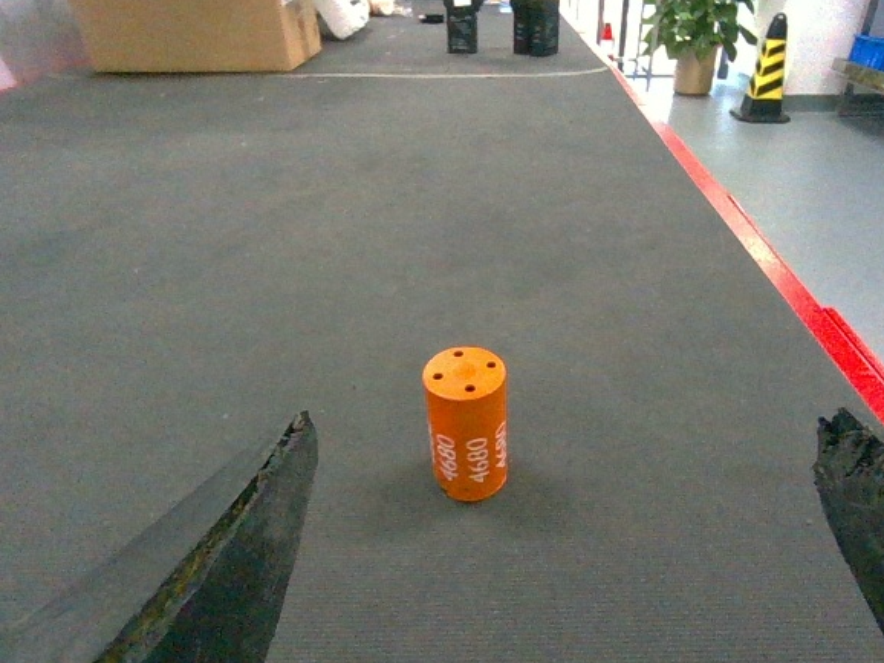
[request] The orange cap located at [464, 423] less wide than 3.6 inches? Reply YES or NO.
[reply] YES
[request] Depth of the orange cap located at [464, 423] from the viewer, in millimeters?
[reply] around 313 millimeters
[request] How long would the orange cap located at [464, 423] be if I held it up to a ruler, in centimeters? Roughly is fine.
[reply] around 9 centimeters
